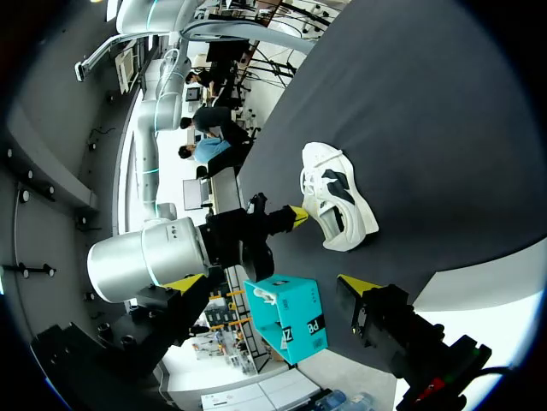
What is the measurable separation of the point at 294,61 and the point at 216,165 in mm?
1636

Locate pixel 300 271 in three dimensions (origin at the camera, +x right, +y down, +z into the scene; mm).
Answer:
(108, 233, 646)

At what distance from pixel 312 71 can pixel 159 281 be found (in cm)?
63.4

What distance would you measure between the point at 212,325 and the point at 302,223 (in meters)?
2.78

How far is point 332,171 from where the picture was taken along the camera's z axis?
38.0 cm

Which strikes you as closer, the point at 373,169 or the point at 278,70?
the point at 373,169

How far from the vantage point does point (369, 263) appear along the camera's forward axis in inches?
14.32

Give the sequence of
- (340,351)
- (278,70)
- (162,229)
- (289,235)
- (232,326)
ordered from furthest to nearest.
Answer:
(232,326)
(278,70)
(289,235)
(340,351)
(162,229)

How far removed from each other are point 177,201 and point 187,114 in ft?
7.35

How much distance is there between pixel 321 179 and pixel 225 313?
295.1 centimetres

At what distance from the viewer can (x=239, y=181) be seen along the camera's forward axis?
1.23 meters

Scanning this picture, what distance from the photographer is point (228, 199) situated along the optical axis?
3.70 meters

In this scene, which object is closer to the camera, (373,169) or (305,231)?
(373,169)

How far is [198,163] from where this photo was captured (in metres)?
3.50

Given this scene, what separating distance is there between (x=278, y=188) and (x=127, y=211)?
339.7 cm

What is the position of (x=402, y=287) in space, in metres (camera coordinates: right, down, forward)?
(0.274, 0.162, 0.278)

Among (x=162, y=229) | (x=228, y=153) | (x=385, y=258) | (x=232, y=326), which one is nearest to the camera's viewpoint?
(x=162, y=229)

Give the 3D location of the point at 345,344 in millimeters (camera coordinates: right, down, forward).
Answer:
(238, 433, 426)

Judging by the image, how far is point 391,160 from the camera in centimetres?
28.9

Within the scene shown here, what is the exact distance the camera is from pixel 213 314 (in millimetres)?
2476

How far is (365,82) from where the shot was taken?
0.29 m

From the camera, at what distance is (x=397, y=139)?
0.871 feet

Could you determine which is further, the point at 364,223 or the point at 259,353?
the point at 259,353
